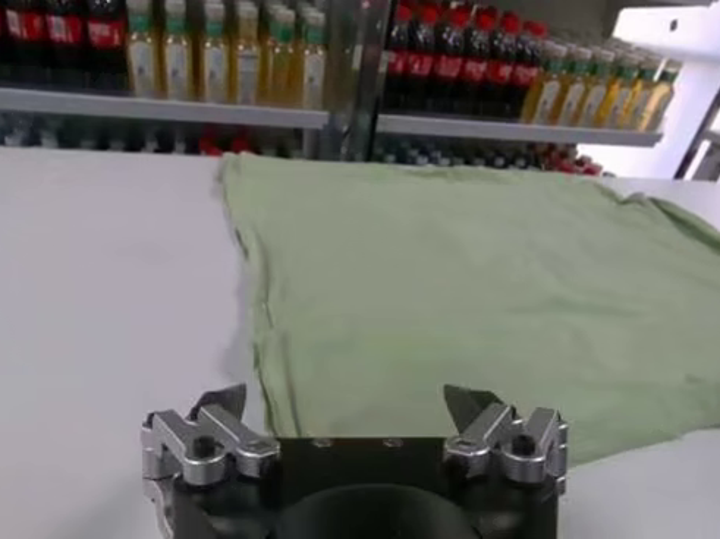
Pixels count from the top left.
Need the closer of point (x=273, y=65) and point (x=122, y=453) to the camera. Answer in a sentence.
Of point (x=273, y=65) and point (x=122, y=453), the lower depth value goes to point (x=122, y=453).

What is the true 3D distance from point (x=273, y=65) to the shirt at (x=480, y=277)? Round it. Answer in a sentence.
The actual distance between point (x=273, y=65) and the shirt at (x=480, y=277) is close to 81 cm.

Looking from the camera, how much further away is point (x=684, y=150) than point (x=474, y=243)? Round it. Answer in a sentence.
The front-to-back separation from point (x=474, y=243) back to point (x=684, y=150) is 167 cm.

